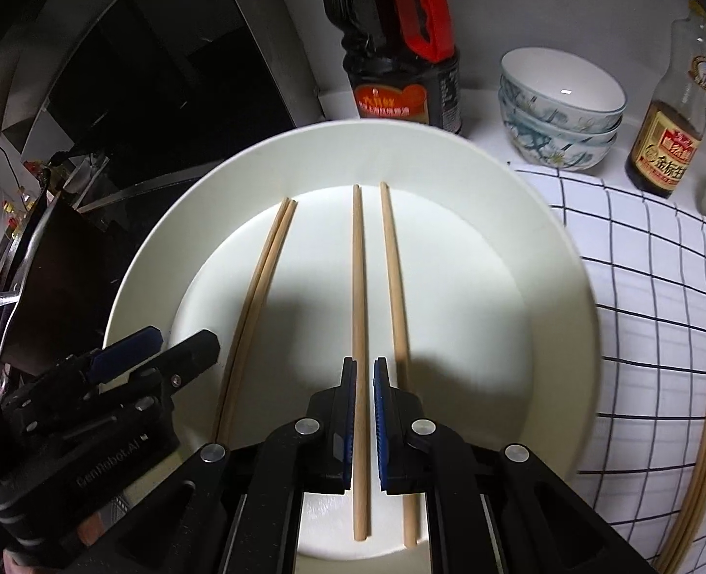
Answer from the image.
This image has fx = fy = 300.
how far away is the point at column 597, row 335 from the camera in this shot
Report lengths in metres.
0.088 m
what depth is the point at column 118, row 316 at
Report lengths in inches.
6.7 in
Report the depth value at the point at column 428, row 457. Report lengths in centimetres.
6.8 cm
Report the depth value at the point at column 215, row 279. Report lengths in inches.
8.9 in
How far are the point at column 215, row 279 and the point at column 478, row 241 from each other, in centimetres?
19.9 cm
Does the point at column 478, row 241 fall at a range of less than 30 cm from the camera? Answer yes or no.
yes
